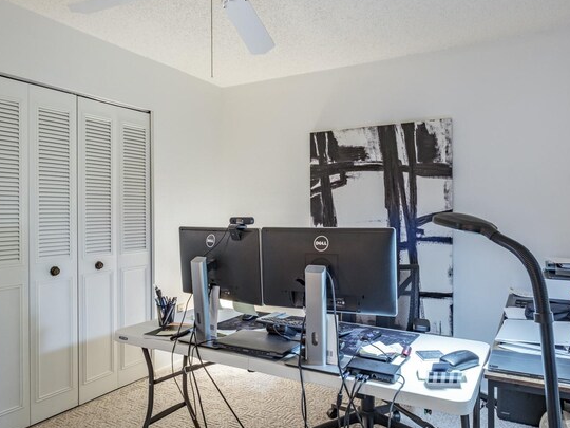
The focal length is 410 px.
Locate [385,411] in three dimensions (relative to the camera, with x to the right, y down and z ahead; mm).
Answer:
(507, 990, 2030)

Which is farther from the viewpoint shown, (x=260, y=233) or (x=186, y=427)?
(x=186, y=427)

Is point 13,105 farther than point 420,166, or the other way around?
point 420,166

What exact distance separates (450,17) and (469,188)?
1145mm

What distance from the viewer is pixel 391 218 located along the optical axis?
10.3 feet

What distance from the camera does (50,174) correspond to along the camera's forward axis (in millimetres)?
2740

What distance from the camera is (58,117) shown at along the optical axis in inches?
110

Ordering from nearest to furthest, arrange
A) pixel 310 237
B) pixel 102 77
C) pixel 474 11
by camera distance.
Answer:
pixel 310 237 < pixel 474 11 < pixel 102 77

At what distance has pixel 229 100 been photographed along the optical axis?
4.05m

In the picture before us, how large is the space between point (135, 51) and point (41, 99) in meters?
0.82

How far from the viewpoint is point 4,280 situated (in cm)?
252

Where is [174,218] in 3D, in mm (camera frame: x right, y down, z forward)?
(-933, 37, 3549)

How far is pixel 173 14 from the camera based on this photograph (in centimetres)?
257

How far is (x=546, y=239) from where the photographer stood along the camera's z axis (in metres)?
2.65

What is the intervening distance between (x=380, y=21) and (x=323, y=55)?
2.14ft

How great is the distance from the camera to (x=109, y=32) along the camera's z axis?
9.40ft

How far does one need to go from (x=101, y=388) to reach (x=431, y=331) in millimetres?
2424

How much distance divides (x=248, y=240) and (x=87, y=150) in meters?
1.75

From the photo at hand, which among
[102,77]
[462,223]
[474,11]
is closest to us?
[462,223]

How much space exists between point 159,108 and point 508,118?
2.66 metres

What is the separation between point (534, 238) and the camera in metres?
2.68

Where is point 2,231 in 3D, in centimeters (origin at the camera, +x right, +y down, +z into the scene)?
(-166, 11, 251)

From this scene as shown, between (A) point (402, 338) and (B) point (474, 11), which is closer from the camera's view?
(A) point (402, 338)
